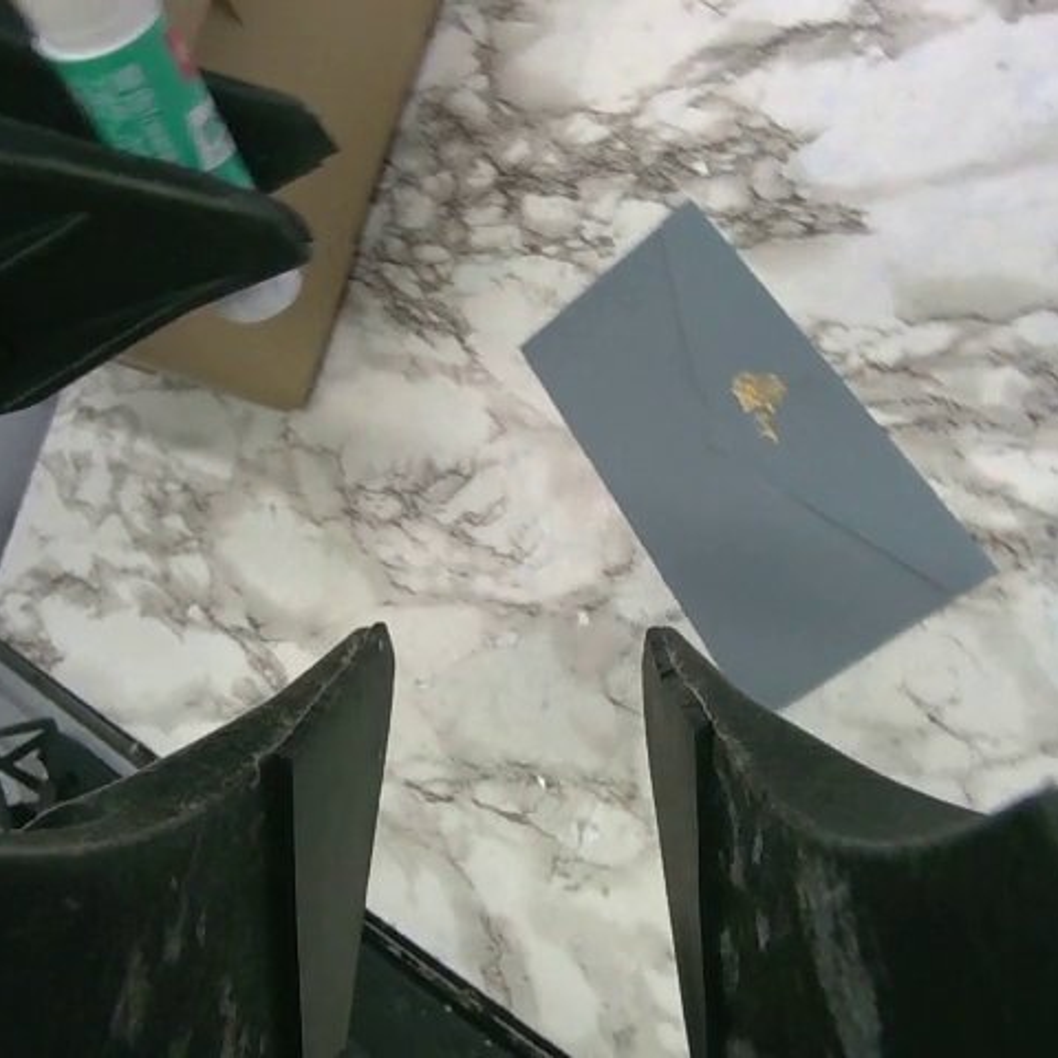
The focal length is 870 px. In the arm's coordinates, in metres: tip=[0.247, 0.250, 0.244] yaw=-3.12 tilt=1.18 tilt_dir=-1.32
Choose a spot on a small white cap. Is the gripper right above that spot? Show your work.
Small white cap: pixel (265, 298)
Going straight down, the gripper lands at: (818, 706)
Offset right in the picture ≈ -0.051 m
Offset up in the picture ≈ 0.075 m
Picture right, in the arm's axes = (cos(yaw), sin(yaw)) = (cos(-3.12), sin(-3.12)) = (-1.000, -0.022)
Picture up, in the arm's axes = (-sin(yaw), cos(yaw)) = (0.022, -1.000)
Move = offset right × picture right + offset up × picture up = -0.051 × (-1.000, -0.022) + 0.075 × (0.022, -1.000) = (0.053, -0.074) m
New position = tip + move = (0.247, 0.250) + (0.053, -0.074) = (0.300, 0.176) m
Distance to move = √(0.053² + (-0.074)²) = 0.091 m
Lined up (within 0.02 m)? 0.091 ≥ 0.02, so no
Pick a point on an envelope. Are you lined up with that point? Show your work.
Envelope: pixel (790, 527)
Going straight down, the gripper lands at: (818, 706)
Offset right in the picture ≈ -0.004 m
Offset up in the picture ≈ 0.073 m
Picture right, in the arm's axes = (cos(yaw), sin(yaw)) = (cos(-3.12), sin(-3.12)) = (-1.000, -0.022)
Picture up, in the arm's axes = (-sin(yaw), cos(yaw)) = (0.022, -1.000)
Move = offset right × picture right + offset up × picture up = -0.004 × (-1.000, -0.022) + 0.073 × (0.022, -1.000) = (0.006, -0.073) m
New position = tip + move = (0.247, 0.250) + (0.006, -0.073) = (0.253, 0.177) m
Distance to move = √(0.006² + (-0.073)²) = 0.073 m
Lined up (within 0.02 m)? 0.073 ≥ 0.02, so no
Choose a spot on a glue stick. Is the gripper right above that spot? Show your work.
Glue stick: pixel (117, 56)
Going straight down, the gripper lands at: (818, 706)
Offset right in the picture ≈ -0.032 m
Offset up in the picture ≈ 0.088 m
Picture right, in the arm's axes = (cos(yaw), sin(yaw)) = (cos(-3.12), sin(-3.12)) = (-1.000, -0.022)
Picture up, in the arm's axes = (-sin(yaw), cos(yaw)) = (0.022, -1.000)
Move = offset right × picture right + offset up × picture up = -0.032 × (-1.000, -0.022) + 0.088 × (0.022, -1.000) = (0.034, -0.087) m
New position = tip + move = (0.247, 0.250) + (0.034, -0.087) = (0.281, 0.163) m
Distance to move = √(0.034² + (-0.087)²) = 0.093 m
Lined up (within 0.02 m)? 0.093 ≥ 0.02, so no
